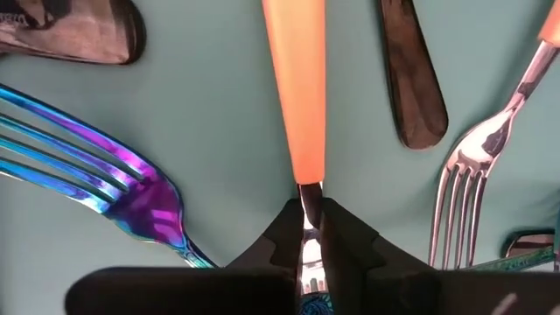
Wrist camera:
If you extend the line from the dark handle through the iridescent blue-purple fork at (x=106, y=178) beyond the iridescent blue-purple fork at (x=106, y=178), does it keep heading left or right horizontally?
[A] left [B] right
[A]
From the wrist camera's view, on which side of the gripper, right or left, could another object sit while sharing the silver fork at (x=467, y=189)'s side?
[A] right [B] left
[A]
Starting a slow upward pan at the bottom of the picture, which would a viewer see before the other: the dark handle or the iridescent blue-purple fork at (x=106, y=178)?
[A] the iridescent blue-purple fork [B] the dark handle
[A]
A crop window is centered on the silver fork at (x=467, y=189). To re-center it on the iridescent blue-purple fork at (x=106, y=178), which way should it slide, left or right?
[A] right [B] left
[B]
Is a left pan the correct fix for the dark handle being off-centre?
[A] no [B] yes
[A]
